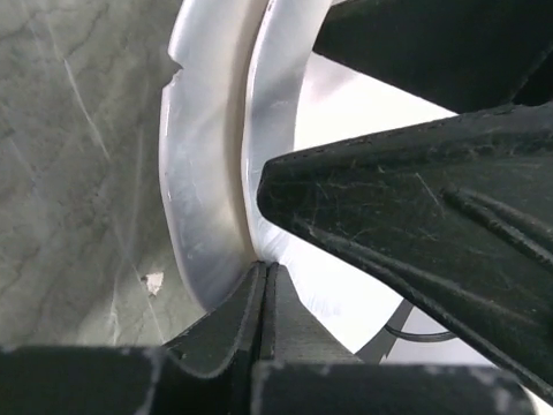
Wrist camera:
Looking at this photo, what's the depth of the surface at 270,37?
roughly 12.1 cm

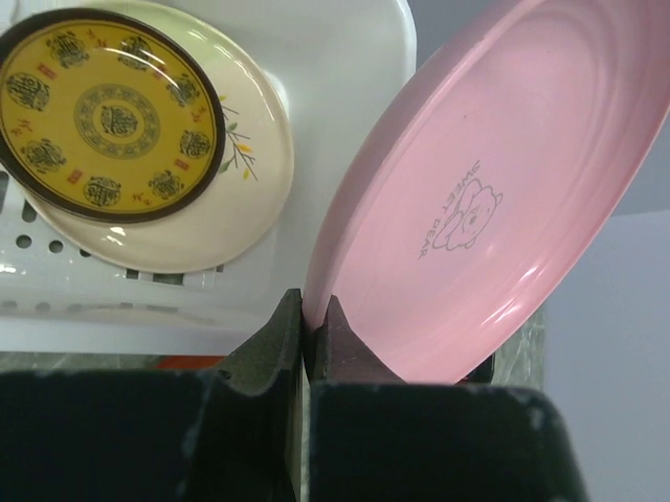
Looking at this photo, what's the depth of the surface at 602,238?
roughly 78.6 cm

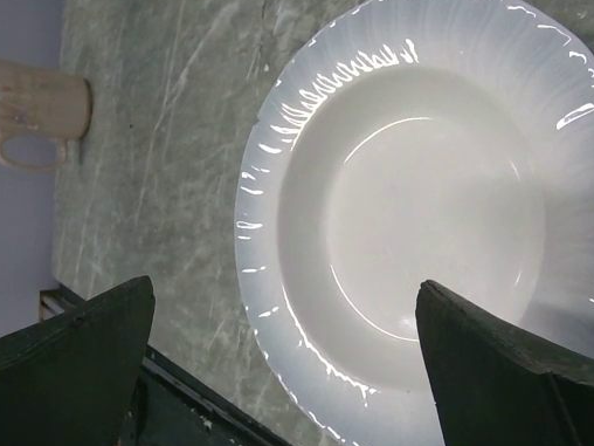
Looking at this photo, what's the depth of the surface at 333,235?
roughly 27.8 cm

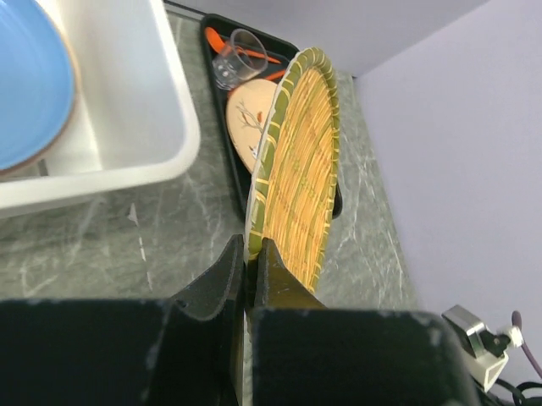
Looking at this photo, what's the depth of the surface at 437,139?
roughly 73.9 cm

